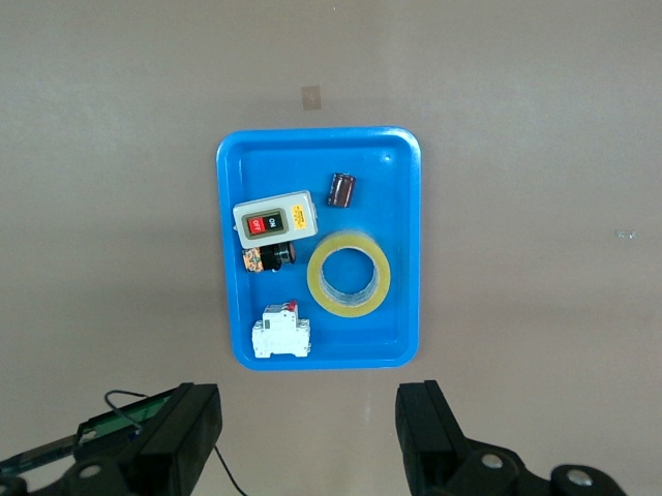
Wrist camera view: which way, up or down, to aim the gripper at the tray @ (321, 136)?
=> Up
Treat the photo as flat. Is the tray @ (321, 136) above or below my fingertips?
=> Above
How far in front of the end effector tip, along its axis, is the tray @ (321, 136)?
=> 36.1 cm
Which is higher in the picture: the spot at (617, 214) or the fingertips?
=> The spot at (617, 214)
